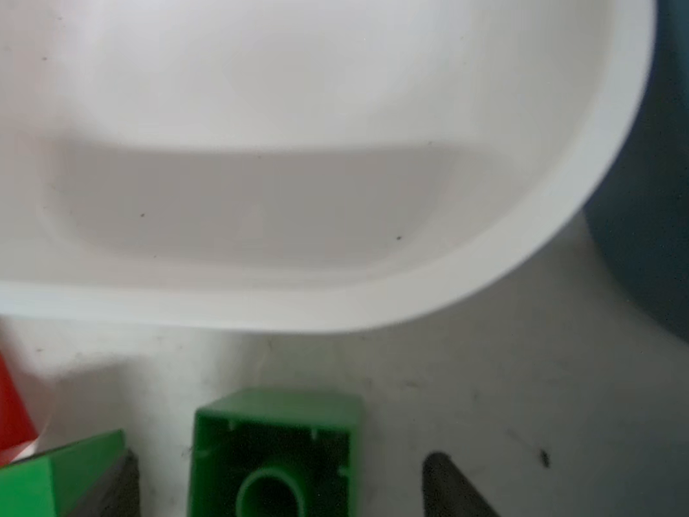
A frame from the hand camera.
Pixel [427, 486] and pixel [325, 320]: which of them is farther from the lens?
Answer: pixel [427, 486]
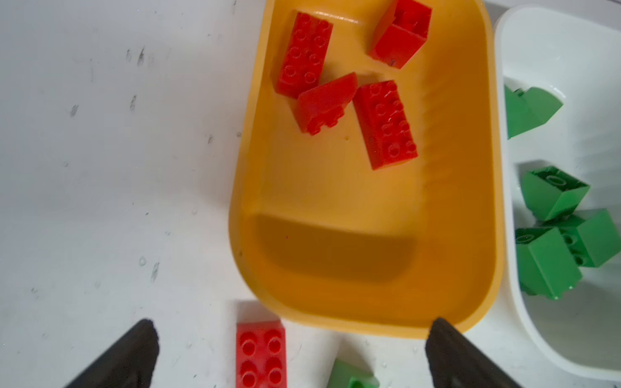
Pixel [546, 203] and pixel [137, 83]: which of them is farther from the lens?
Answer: pixel [546, 203]
